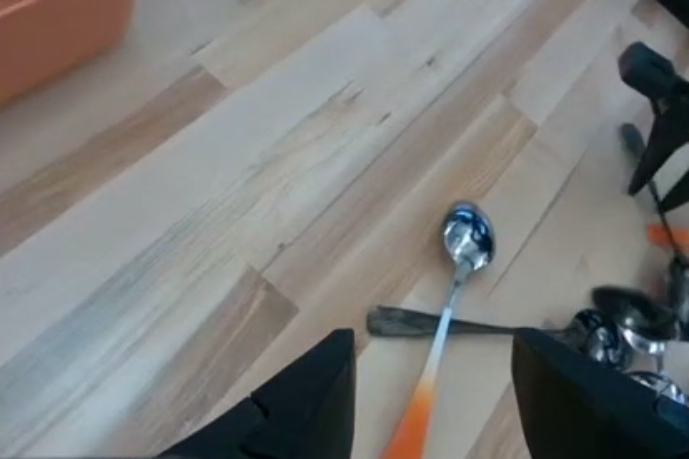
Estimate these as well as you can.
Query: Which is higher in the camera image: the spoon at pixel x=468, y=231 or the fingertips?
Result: the spoon at pixel x=468, y=231
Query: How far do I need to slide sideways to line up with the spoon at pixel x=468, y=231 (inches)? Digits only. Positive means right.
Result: 1.8
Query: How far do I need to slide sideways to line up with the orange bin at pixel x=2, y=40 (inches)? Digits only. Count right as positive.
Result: -7.5
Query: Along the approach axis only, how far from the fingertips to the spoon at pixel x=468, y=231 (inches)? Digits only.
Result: 10.3
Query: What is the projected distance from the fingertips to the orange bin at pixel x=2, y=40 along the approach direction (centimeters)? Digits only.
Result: 17.3
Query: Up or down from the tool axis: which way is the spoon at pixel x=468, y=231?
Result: down
